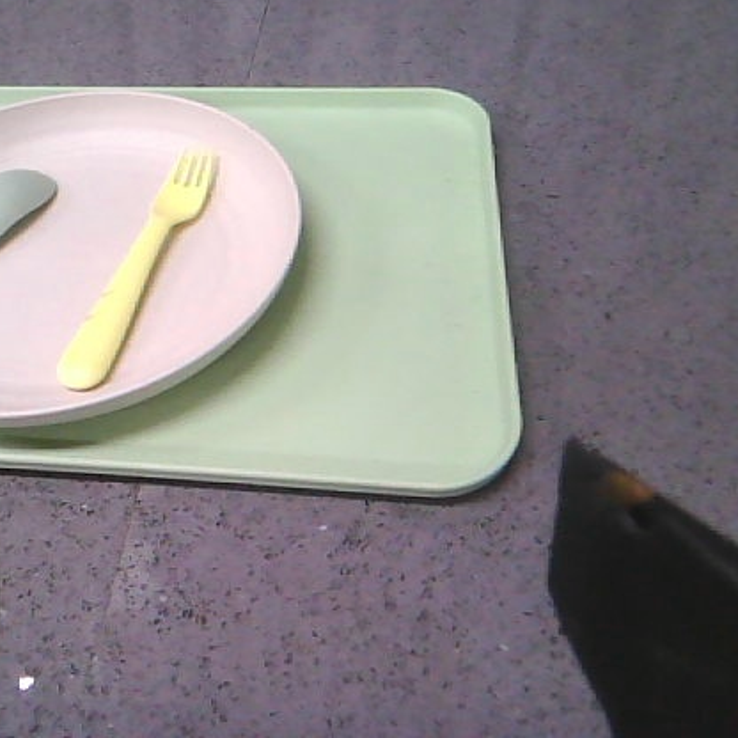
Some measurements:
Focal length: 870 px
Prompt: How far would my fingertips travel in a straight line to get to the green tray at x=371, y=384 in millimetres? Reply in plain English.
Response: The green tray is 251 millimeters away.

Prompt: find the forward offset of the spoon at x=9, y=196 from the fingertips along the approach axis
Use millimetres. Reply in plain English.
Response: Roughly 339 millimeters.

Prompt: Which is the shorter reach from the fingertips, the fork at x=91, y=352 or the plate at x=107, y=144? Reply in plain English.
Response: Nearer: the fork

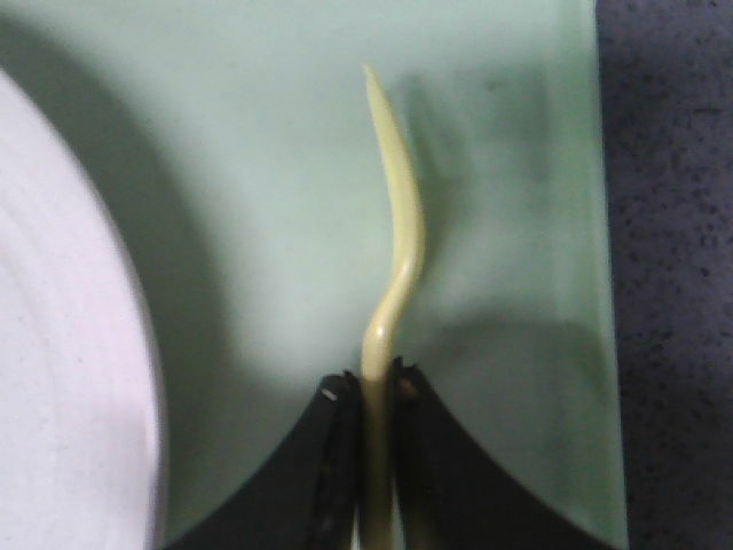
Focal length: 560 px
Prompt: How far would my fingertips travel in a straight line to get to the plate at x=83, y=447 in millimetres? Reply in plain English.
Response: The plate at x=83, y=447 is 74 millimeters away.

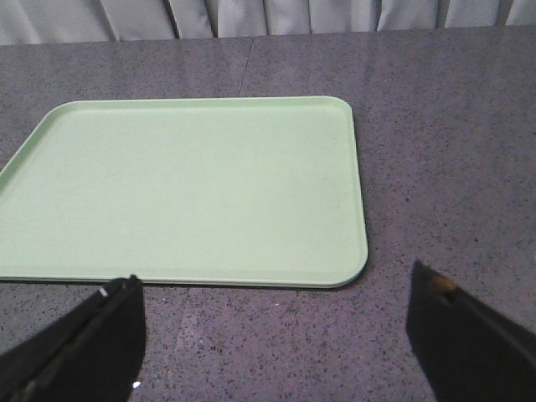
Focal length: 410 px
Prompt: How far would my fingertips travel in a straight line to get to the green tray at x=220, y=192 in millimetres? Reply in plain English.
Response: The green tray is 300 millimeters away.

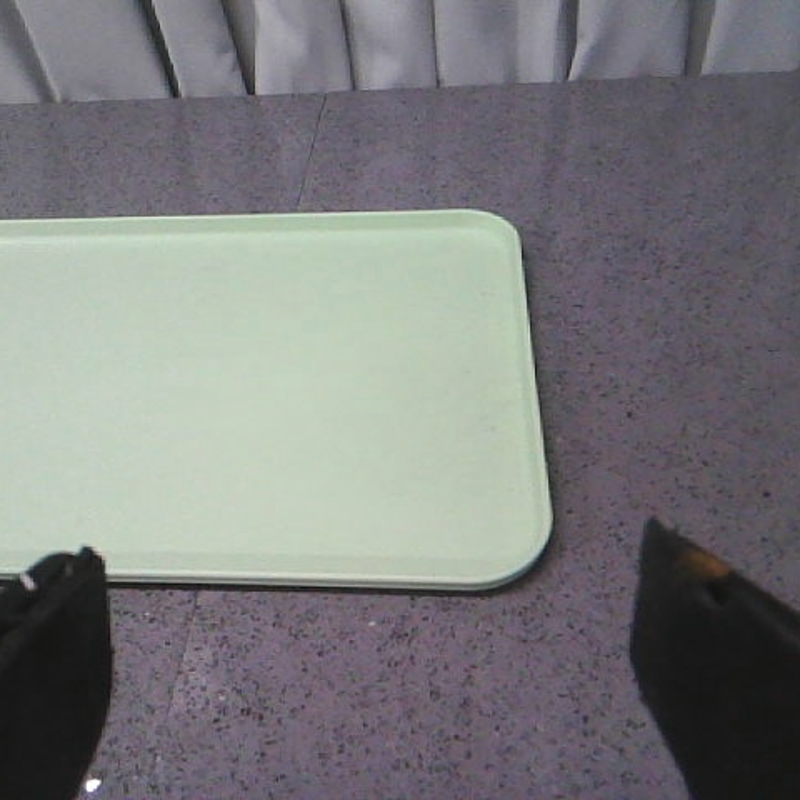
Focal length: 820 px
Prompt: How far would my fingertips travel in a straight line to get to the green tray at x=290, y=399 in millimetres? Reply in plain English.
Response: The green tray is 299 millimeters away.

